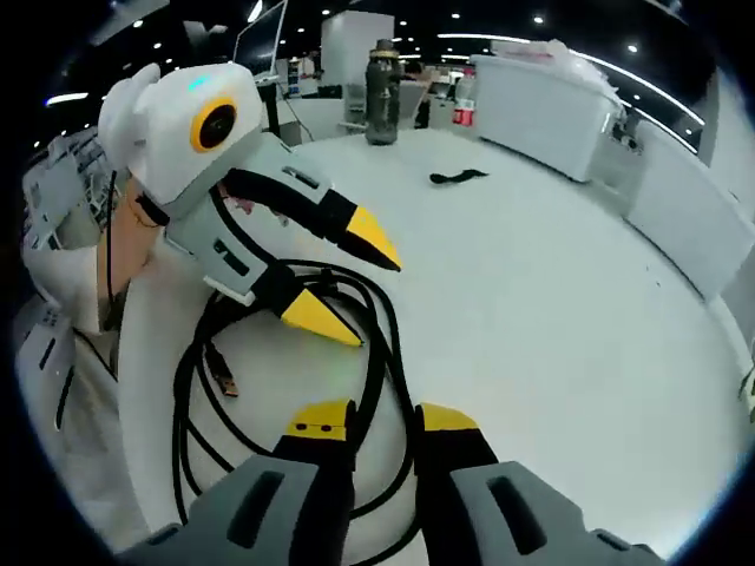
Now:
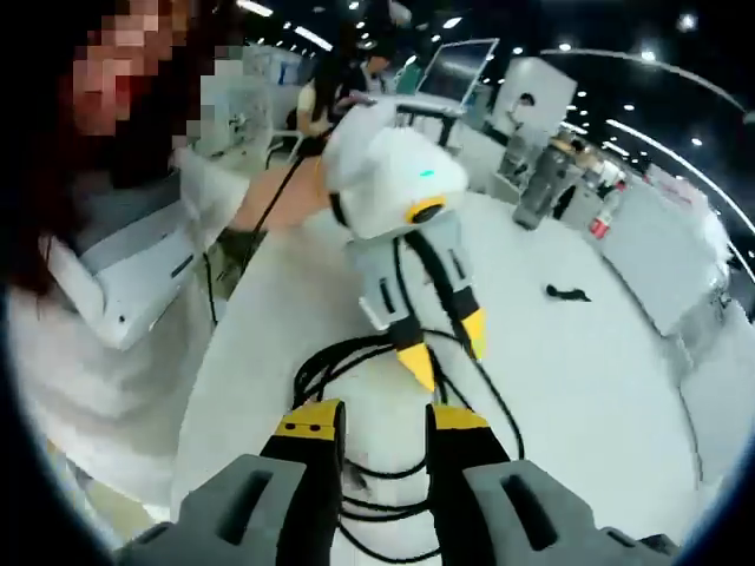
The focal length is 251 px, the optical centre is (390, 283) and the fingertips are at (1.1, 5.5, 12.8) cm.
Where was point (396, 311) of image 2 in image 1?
[251, 269]
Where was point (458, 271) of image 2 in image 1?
[307, 183]
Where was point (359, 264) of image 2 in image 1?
[186, 242]
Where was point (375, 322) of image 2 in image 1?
[234, 295]
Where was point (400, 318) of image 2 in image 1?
[259, 275]
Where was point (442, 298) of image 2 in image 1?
[309, 225]
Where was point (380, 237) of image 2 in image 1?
[187, 193]
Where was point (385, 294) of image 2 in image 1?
[228, 257]
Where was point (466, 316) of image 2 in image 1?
[348, 222]
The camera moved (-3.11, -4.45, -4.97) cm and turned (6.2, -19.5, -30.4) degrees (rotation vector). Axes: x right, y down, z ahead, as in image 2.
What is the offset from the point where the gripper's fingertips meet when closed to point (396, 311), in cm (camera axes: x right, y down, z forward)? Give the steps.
Same point in image 1: (251, 269)
Lens distortion: too large to triangulate
Depth ≈ 18.6 cm
Right of the camera = (x − centre x) × depth ÷ focal length = (396 − 390) × 18.6 ÷ 251 = 0.4 cm
Down from the camera = (y − centre y) × depth ÷ focal length = (311 − 283) × 18.6 ÷ 251 = 2.1 cm
Offset = (right, down, depth) − fingertips = (0.4, 2.1, 18.6) − (1.1, 5.5, 12.8) = (-0.7, -3.4, 5.8) cm
Between the fingers? no
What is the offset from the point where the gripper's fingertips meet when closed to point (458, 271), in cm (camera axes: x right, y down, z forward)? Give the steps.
Same point in image 1: (307, 183)
Lens distortion: too large to triangulate
Depth ≈ 19.7 cm
Right of the camera ≈ 5.5 cm
Down from the camera ≈ -0.9 cm
Offset = (right, down, depth) − fingertips = (5.5, -0.9, 19.7) − (1.1, 5.5, 12.8) = (4.4, -6.4, 6.9) cm
Between the fingers? no
